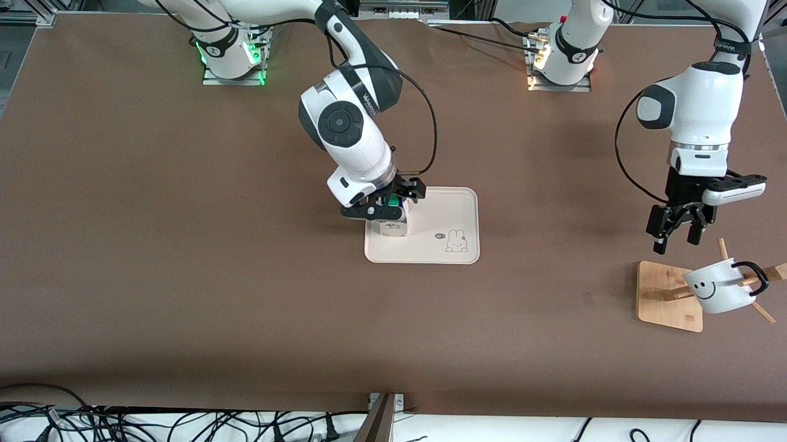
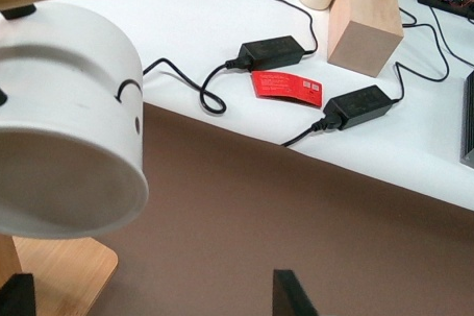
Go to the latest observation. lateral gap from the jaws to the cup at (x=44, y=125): Left 4.0cm.
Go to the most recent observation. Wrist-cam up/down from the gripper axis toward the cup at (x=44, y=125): Up.
